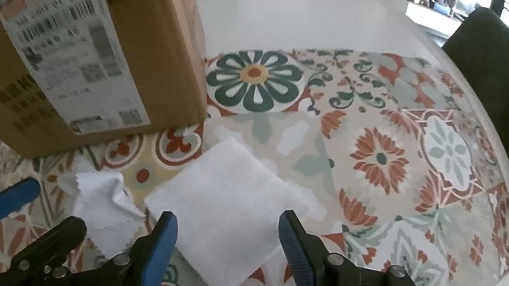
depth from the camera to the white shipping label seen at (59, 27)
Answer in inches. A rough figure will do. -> 3 in.
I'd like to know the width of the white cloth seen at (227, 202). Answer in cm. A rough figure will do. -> 8 cm.
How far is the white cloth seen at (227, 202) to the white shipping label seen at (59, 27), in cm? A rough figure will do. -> 15 cm.
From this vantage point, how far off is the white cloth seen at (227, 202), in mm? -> 141 mm.
